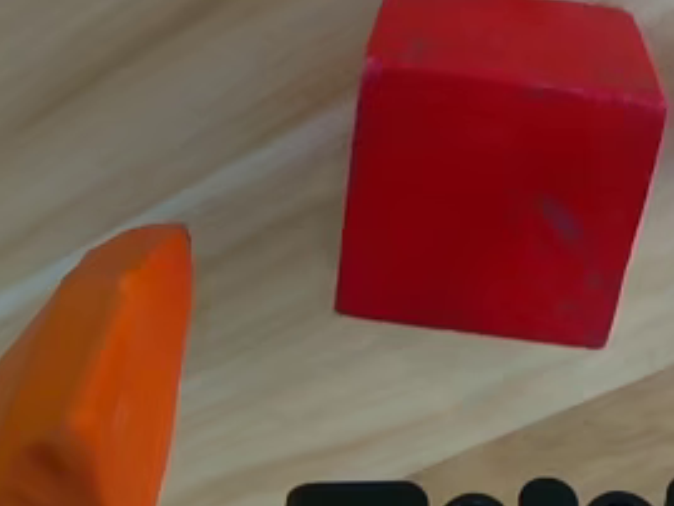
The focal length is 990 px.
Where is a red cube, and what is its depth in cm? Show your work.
Location: (496, 162)
Opposite edges: (354, 145), (651, 183)
Size in pixels = √((651 − 354)² + (183 − 145)²) = 299 px
Real size ≈ 3.9 cm
Depth = focal length × real size / size in pixels = 990 × 3.9 / 299 = 12.9 cm
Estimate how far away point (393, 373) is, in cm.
19.8
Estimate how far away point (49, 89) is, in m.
0.173
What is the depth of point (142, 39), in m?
0.168
